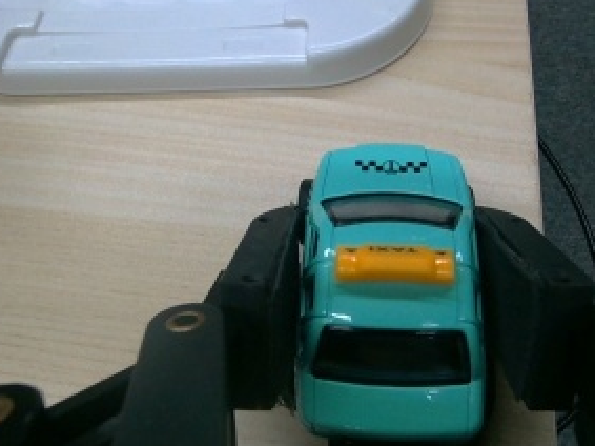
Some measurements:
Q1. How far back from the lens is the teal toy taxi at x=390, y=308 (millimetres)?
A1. 74 mm, roughly.

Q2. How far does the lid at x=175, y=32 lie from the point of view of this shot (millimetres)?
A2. Somewhere near 141 mm.

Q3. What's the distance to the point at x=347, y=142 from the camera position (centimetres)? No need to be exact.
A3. Estimated at 13 cm.

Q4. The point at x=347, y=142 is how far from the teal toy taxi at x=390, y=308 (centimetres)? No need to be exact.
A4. Roughly 7 cm in a straight line.

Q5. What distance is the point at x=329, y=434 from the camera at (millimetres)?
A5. Looks like 75 mm.

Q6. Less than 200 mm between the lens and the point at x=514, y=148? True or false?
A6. true

